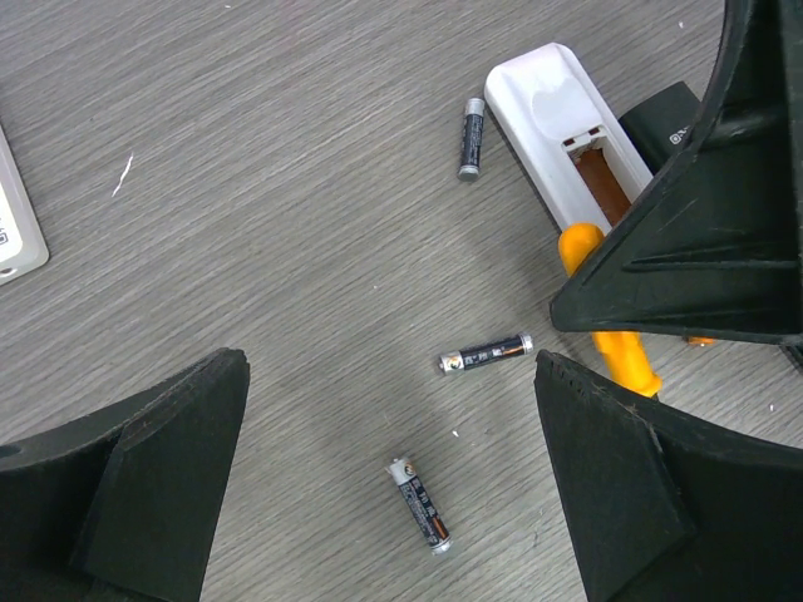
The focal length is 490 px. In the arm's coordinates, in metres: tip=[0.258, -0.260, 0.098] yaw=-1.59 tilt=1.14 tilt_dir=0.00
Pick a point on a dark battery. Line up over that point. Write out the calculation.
Dark battery: pixel (478, 356)
Spot straight below the gripper: (399, 388)
Offset right in the image: about 0.036 m
Offset up in the image: about 0.013 m
Image right, in the arm's axes = (cos(yaw), sin(yaw)) = (cos(-1.59), sin(-1.59)) = (-0.019, -1.000)
Image up, in the arm's axes = (-sin(yaw), cos(yaw)) = (1.000, -0.019)
Move = offset right * image right + offset up * image up = 0.036 * (-0.019, -1.000) + 0.013 * (1.000, -0.019) = (0.012, -0.036) m
New position = tip + move = (0.258, -0.260) + (0.012, -0.036) = (0.270, -0.296) m
Distance to move = sqrt(0.012^2 + (-0.036)^2) = 0.038 m
Lined up before moving (within 0.02 m)? 0.038 >= 0.02, so no
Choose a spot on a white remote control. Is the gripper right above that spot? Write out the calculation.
White remote control: pixel (23, 250)
Spot straight below the gripper: (399, 388)
Offset right in the image: about -0.175 m
Offset up in the image: about 0.063 m
Image right, in the arm's axes = (cos(yaw), sin(yaw)) = (cos(-1.59), sin(-1.59)) = (-0.019, -1.000)
Image up, in the arm's axes = (-sin(yaw), cos(yaw)) = (1.000, -0.019)
Move = offset right * image right + offset up * image up = -0.175 * (-0.019, -1.000) + 0.063 * (1.000, -0.019) = (0.066, 0.174) m
New position = tip + move = (0.258, -0.260) + (0.066, 0.174) = (0.324, -0.086) m
Distance to move = sqrt(0.066^2 + 0.174^2) = 0.186 m
Lined up (within 0.02 m)? 0.186 >= 0.02, so no
